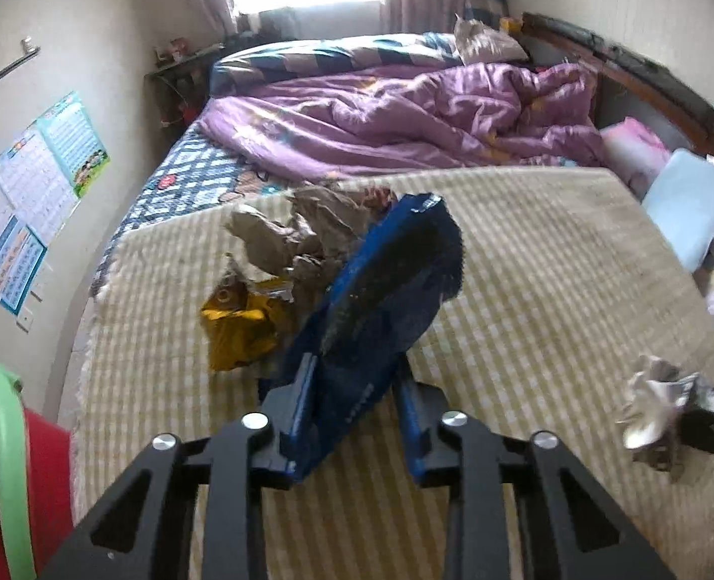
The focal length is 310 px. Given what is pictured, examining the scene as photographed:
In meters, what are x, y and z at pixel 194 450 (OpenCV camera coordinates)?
(-0.046, 0.046, 0.070)

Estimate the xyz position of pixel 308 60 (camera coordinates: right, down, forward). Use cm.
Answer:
(-22.6, -106.1, 112.9)

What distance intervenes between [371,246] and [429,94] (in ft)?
3.122

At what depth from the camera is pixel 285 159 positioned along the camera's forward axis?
828 millimetres

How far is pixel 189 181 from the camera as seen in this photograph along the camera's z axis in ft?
2.789

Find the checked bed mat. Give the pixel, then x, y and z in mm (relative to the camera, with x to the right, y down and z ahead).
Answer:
(534, 291), at (110, 1, 170)

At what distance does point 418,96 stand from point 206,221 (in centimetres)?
84.6

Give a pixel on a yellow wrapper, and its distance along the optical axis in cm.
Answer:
(240, 321), 13.5 cm

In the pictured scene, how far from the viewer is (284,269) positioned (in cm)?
16.5

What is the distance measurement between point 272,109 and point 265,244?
3.668ft

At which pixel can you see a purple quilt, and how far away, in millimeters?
(408, 116), 757 millimeters

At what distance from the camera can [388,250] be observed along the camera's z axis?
11.0 centimetres

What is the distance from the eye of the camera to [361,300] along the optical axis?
106 millimetres

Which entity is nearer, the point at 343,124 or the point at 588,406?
the point at 588,406

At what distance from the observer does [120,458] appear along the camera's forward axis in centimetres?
11.7

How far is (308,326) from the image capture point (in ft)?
0.392

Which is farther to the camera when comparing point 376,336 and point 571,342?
point 571,342

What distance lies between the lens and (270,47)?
1267 mm

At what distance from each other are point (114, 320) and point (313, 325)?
6.57 inches

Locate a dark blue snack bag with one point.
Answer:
[388,281]

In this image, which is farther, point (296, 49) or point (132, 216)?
point (296, 49)
